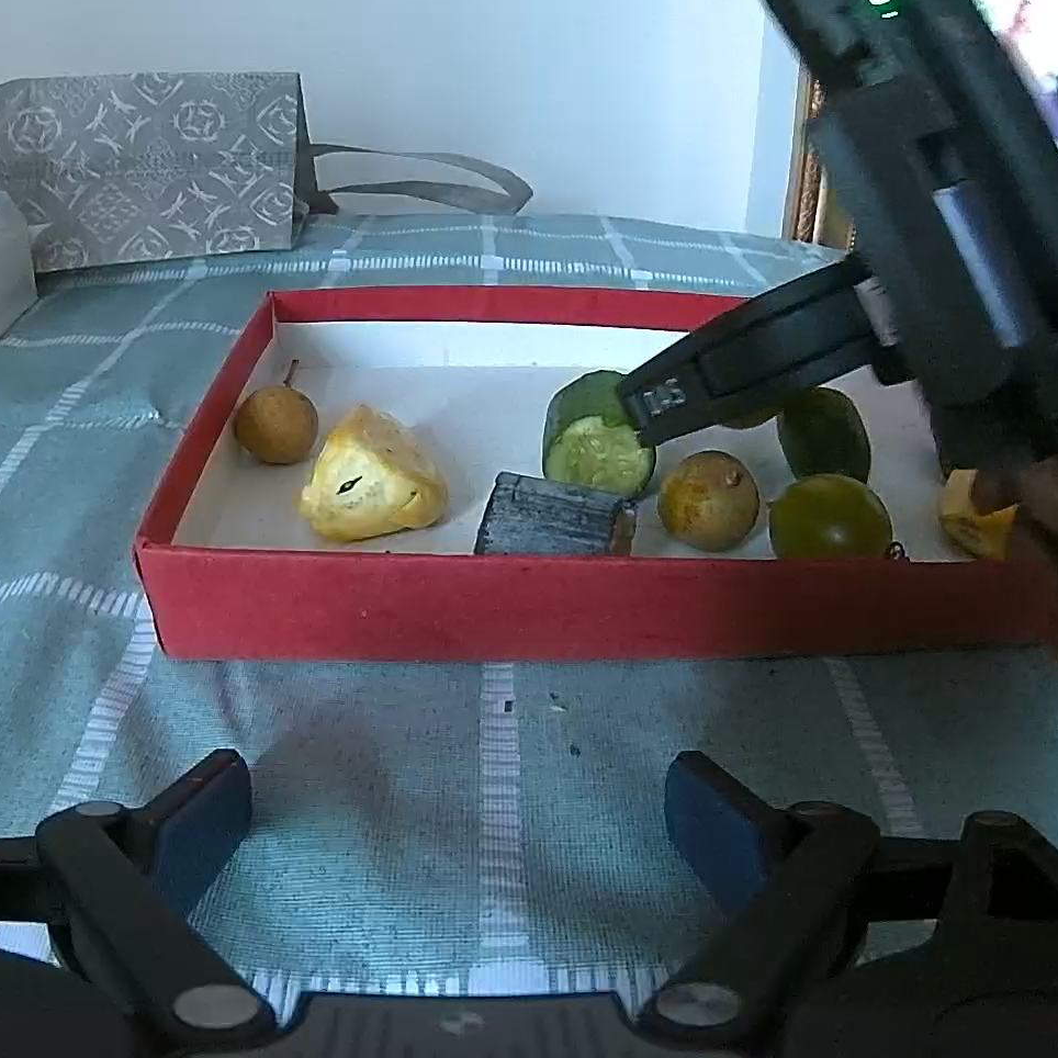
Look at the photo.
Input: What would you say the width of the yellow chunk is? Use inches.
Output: 1.6
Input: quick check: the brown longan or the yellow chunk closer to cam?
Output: yellow chunk
